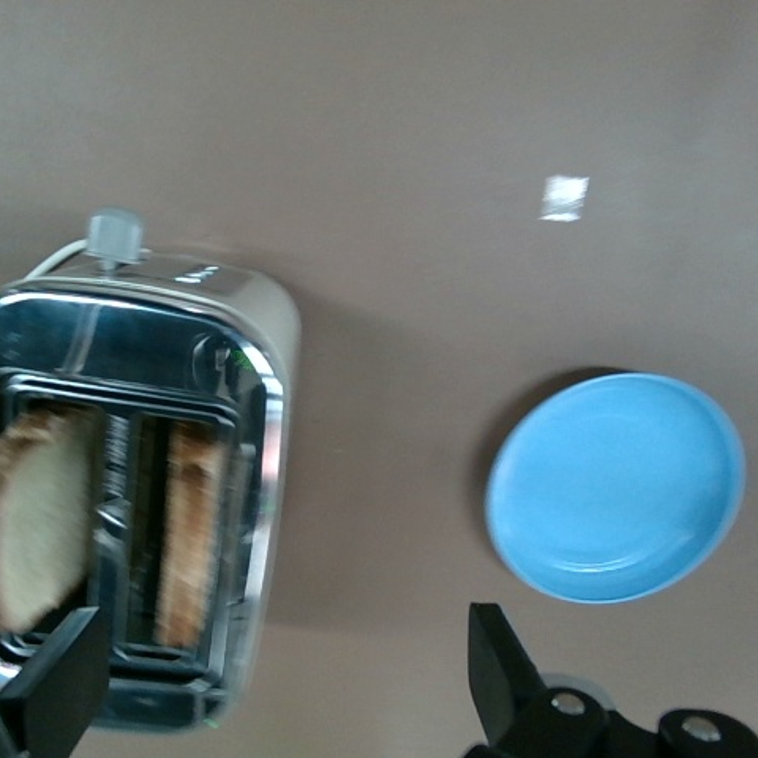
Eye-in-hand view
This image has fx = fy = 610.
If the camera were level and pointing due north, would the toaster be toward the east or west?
West
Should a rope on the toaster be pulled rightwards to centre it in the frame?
Yes
